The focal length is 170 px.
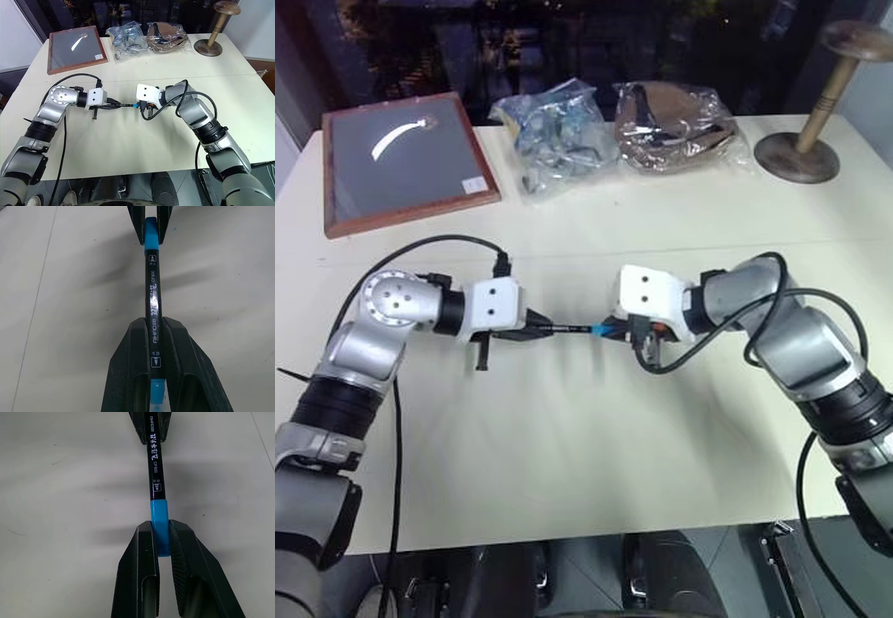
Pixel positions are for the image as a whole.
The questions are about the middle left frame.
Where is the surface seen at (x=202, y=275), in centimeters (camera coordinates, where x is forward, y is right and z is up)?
(16.0, 6.2, 3.2)

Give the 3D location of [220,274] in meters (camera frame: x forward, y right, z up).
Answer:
(0.154, 0.076, 0.032)

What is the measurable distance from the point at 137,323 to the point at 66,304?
0.153m

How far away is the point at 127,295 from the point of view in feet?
0.590

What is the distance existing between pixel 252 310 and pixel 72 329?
0.175 metres

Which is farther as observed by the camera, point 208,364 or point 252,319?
point 252,319

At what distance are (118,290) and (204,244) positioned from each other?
10.1 cm

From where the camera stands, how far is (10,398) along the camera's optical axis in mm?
182

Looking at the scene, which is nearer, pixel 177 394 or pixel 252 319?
pixel 177 394

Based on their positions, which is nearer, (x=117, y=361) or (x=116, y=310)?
(x=117, y=361)

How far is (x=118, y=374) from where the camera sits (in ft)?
0.200

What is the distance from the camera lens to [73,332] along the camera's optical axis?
7.33 inches

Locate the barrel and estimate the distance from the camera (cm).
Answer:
[153, 302], 9.5 cm

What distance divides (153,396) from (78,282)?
177mm

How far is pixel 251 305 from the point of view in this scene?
13.5 cm

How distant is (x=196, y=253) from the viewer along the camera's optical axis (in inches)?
6.74

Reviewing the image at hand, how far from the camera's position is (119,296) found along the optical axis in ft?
0.599

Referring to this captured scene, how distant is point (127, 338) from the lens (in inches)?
2.95
